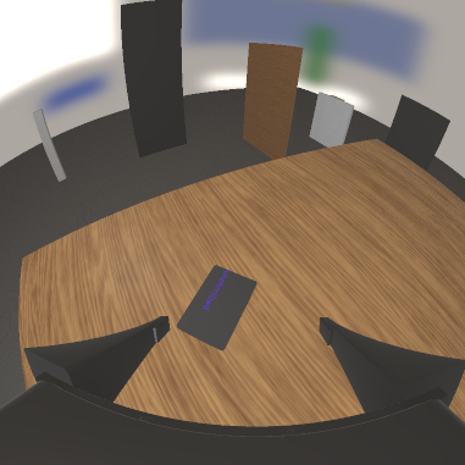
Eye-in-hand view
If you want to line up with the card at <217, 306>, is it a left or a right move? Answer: From what I can see, left.
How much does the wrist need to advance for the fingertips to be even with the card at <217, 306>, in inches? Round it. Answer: Around 4 inches to go.
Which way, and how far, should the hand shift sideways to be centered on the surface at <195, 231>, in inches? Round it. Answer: About 3 inches left.
